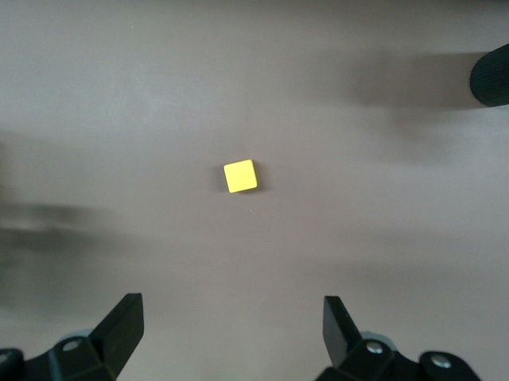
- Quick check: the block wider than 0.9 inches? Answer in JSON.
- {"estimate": true}
